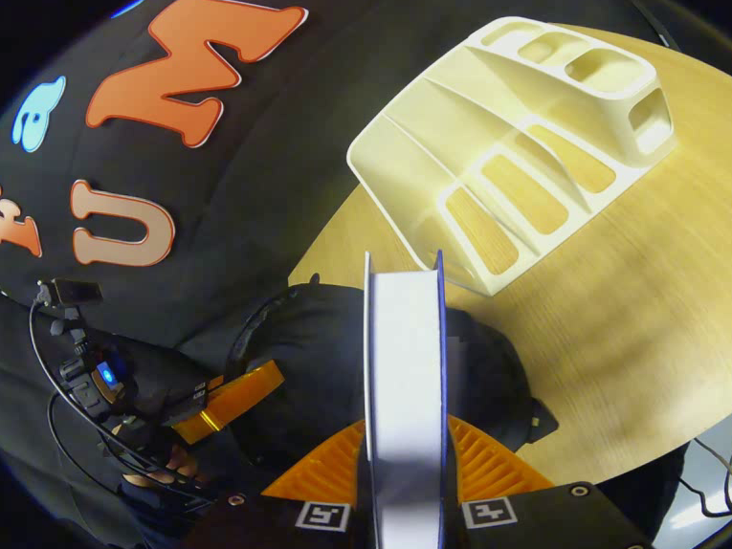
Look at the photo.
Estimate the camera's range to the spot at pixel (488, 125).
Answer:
Around 37.0 cm
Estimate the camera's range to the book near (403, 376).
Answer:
Around 11.8 cm
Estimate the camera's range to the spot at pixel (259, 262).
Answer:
Around 83.8 cm
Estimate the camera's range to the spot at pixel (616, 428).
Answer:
Around 17.8 cm
